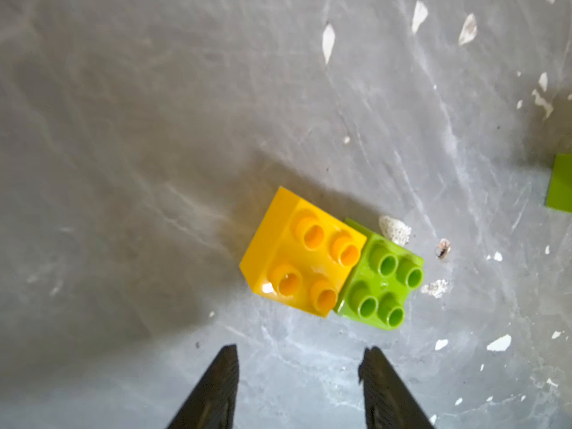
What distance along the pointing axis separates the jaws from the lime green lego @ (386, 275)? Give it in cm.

2.2 centimetres

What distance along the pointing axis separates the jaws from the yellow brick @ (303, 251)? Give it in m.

0.017 metres

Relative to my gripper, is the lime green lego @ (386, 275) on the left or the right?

Right

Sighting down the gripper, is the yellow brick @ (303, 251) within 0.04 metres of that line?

Yes

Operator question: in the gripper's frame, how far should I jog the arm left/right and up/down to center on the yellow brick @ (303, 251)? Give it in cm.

Right: 0.3 centimetres / up: 2.9 centimetres

